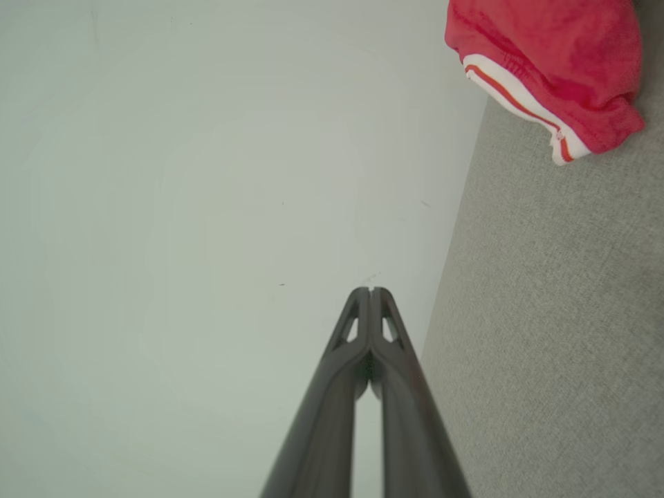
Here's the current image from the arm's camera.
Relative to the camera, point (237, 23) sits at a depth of 39.0 cm.
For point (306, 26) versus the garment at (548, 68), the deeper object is point (306, 26).
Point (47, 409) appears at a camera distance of 60.3 cm.
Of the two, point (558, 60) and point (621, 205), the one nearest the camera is point (558, 60).
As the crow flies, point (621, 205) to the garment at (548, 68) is 7.7 cm.
